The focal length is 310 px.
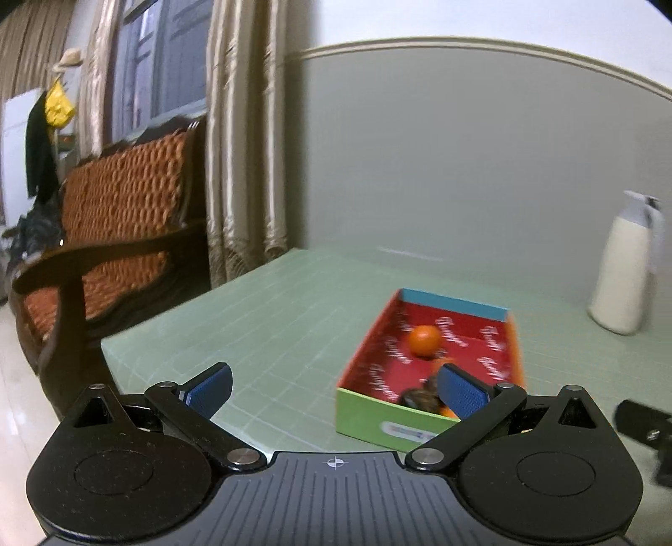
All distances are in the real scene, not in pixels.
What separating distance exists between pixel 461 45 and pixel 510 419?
2.473 ft

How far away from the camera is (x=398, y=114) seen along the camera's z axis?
629mm

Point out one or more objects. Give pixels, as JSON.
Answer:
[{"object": "carved wooden sofa", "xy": [113, 234]}, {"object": "window", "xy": [159, 58]}]

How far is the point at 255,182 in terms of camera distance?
2.512 feet

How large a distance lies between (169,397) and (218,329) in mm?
368

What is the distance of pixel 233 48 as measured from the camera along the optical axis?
0.58 meters

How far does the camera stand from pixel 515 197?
0.57m

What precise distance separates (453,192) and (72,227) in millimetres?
1901

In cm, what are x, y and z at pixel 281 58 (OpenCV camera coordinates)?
(-14.1, -59.0, 63.0)

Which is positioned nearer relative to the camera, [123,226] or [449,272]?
[449,272]

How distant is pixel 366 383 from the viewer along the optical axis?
341 millimetres

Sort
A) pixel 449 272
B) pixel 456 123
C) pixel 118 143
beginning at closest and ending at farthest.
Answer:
pixel 456 123 < pixel 449 272 < pixel 118 143

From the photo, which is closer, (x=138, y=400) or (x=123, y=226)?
(x=138, y=400)

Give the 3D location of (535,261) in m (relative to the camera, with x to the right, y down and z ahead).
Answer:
(0.437, -0.063, 0.591)

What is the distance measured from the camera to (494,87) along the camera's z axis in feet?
1.66

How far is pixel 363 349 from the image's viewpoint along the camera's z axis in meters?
0.32

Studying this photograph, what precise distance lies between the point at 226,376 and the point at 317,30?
0.91 metres

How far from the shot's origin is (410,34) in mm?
545
